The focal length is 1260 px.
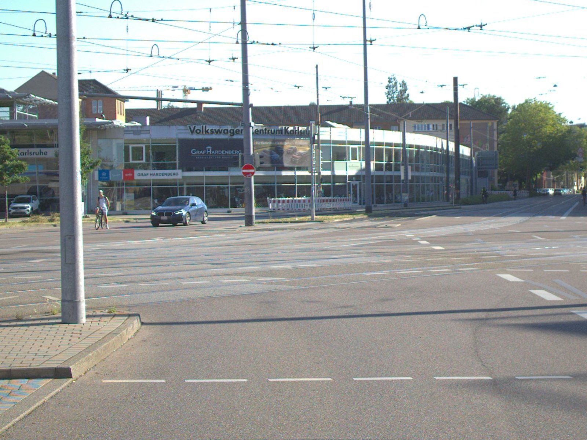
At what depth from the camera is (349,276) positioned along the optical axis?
883 inches

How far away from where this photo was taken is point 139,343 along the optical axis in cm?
1288

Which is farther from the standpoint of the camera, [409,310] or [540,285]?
[540,285]

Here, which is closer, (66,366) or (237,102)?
(66,366)

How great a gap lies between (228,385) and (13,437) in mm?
2634

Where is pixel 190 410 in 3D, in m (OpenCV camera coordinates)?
(-0.74, 1.36, 9.03)

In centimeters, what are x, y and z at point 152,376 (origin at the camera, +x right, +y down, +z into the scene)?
(-120, 133, 1074)

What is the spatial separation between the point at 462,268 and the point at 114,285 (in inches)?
269

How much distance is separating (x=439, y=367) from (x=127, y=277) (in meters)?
12.3

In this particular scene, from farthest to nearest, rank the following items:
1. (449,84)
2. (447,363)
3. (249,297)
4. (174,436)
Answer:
(449,84) > (249,297) > (447,363) > (174,436)

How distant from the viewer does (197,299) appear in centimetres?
1802

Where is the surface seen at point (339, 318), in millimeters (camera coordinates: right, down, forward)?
(573, 1222, 15657)

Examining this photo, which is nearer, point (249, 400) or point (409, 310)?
point (249, 400)

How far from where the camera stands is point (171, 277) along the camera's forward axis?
75.3 ft

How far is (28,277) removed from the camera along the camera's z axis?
23448mm

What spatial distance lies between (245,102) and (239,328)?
41.0 meters

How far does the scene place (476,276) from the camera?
22175 mm

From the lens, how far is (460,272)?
23.2 meters

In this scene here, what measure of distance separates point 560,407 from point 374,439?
2000mm

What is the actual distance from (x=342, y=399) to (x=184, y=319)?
585 cm

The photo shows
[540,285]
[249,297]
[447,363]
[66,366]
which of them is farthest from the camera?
[540,285]

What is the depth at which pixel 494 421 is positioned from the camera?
8639 mm

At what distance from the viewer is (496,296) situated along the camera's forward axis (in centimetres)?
1878
